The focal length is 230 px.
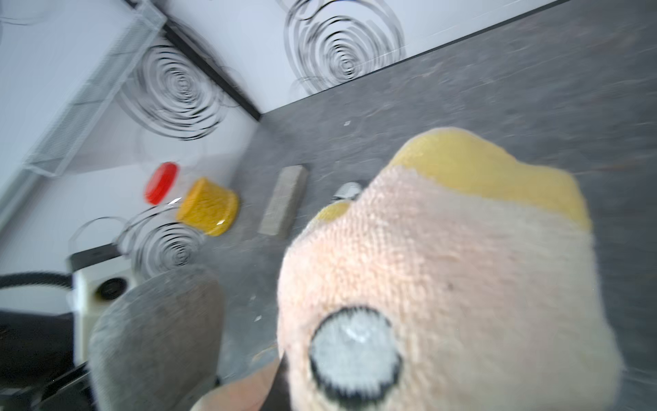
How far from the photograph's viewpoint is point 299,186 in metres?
0.516

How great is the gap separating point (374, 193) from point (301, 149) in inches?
21.86

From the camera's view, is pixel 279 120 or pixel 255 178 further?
pixel 279 120

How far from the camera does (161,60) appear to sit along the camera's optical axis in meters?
0.678

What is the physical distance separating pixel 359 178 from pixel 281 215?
178 mm

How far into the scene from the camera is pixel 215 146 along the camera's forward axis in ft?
2.637

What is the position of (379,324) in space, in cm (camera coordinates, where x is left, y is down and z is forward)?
(-1.4, 2.7, 5.5)

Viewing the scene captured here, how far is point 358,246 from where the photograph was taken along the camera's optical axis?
0.063 m

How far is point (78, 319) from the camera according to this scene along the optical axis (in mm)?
175

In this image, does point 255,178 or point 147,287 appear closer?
point 147,287

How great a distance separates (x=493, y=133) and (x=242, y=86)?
0.790 metres

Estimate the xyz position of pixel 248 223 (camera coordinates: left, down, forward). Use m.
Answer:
(0.195, 0.047, 0.613)

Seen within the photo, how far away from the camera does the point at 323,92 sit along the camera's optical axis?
0.659 metres

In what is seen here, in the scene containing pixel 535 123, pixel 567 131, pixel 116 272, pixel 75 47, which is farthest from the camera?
pixel 75 47

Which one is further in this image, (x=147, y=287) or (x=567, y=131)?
(x=567, y=131)

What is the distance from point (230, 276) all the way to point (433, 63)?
62.2 centimetres

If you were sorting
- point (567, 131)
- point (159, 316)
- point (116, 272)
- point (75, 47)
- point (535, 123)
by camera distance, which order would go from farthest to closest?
point (75, 47), point (535, 123), point (567, 131), point (116, 272), point (159, 316)

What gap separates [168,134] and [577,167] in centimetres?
89.0

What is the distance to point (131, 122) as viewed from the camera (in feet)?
2.075

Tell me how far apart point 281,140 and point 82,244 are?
558 millimetres

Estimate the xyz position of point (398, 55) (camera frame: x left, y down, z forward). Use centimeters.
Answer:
(-17.9, -32.4, 53.6)

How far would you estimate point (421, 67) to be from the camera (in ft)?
1.527

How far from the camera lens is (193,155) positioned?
0.755 meters
